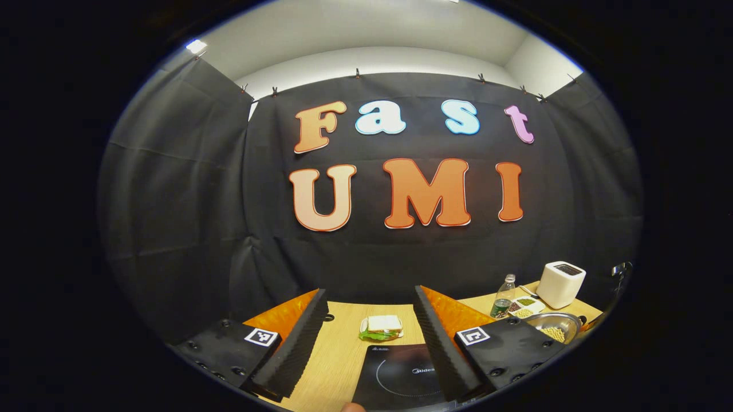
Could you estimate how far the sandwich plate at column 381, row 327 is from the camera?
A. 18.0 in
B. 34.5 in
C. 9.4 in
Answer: A
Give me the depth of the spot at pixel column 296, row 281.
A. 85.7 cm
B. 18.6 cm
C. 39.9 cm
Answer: A
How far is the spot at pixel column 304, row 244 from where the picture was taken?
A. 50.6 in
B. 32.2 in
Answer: B
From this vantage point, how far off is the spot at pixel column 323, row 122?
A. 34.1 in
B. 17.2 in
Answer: A
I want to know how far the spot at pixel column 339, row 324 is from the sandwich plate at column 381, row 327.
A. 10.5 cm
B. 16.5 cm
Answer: B
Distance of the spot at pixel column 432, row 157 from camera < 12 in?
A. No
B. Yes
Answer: A
